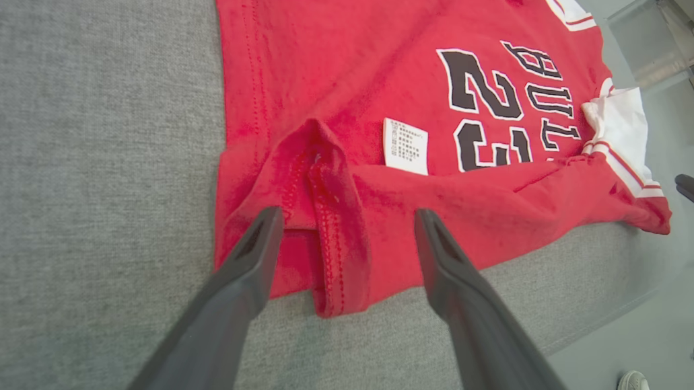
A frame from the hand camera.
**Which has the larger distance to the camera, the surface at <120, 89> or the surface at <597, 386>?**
The surface at <597, 386>

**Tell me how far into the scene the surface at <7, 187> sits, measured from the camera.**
~9.4 centimeters

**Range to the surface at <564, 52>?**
~31.8 centimeters

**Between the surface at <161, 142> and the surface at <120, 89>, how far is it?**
~2.4 centimeters

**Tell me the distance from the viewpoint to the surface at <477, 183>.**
~16.8 centimeters

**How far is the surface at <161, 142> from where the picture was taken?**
~12.0 centimeters

